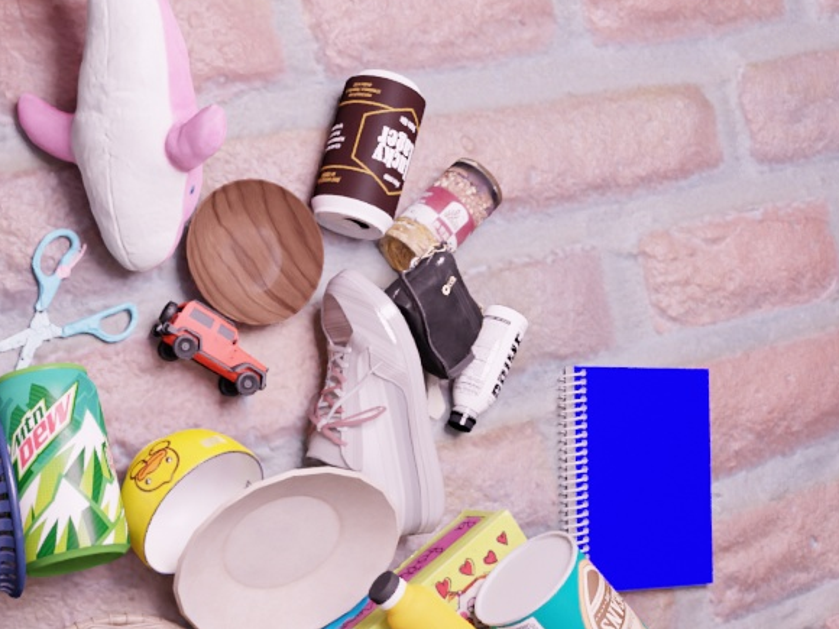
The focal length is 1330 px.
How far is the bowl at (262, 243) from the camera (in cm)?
109.1
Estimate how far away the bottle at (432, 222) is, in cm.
115.4
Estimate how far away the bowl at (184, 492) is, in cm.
103.2
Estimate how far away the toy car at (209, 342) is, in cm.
106.5
